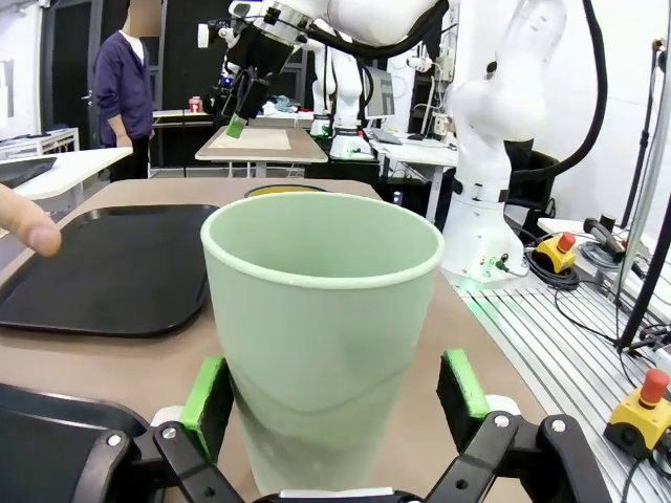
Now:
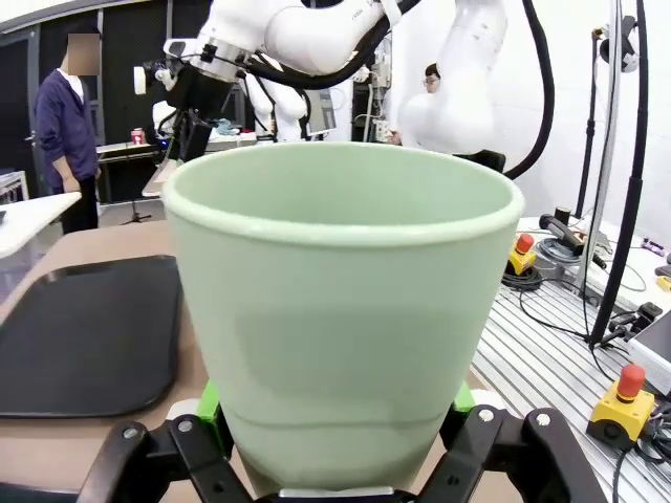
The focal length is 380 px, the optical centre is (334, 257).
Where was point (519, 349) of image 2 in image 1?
[548, 343]
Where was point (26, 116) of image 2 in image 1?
[85, 75]
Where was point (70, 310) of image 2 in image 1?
[110, 244]
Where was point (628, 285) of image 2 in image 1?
[663, 298]
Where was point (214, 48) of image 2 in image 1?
[277, 12]
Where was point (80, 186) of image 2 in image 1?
[132, 143]
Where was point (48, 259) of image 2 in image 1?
[92, 200]
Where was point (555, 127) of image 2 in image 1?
[610, 138]
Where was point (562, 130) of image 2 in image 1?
[617, 142]
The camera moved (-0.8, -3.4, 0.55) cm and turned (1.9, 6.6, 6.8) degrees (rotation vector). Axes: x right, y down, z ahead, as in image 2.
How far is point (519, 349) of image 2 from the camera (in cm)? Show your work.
Match in image 1: (548, 343)
Lens distortion: too large to triangulate
Estimated depth ≈ 60.2 cm
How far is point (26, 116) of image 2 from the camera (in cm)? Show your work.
Match in image 1: (85, 75)
Lens distortion: too large to triangulate
Estimated depth ≈ 326.0 cm
